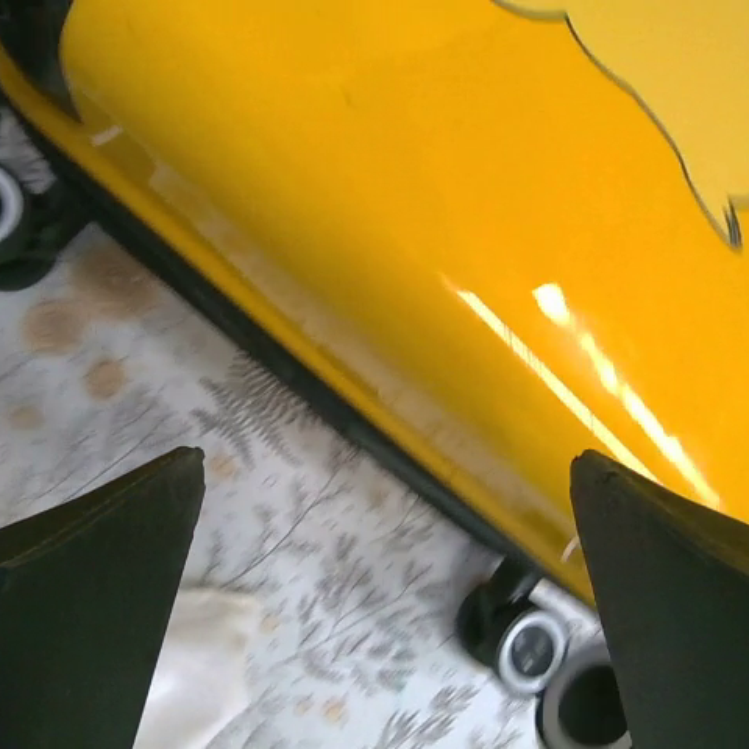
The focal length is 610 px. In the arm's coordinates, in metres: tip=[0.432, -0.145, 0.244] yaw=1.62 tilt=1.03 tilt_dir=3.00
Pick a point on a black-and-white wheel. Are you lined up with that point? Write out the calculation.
Black-and-white wheel: at (579, 709)
Where the gripper would land if it went straight down: (276, 460)
Gap right in the picture ≈ 0.198 m
Gap up in the picture ≈ -0.163 m
Picture right, in the arm's axes = (cos(yaw), sin(yaw)) = (cos(1.62), sin(1.62)) = (-0.049, 0.999)
Picture up, in the arm's axes = (-sin(yaw), cos(yaw)) = (-0.999, -0.049)
Move = gap right × picture right + gap up × picture up = 0.198 × (-0.049, 0.999) + (-0.163) × (-0.999, -0.049) = (0.153, 0.206) m
Goal = tip + move = (0.432, -0.145) + (0.153, 0.206) = (0.585, 0.061) m
Length of the move = √(0.153² + 0.206²) = 0.257 m
Lined up (within 0.02 m)? 0.257 ≥ 0.02, so no
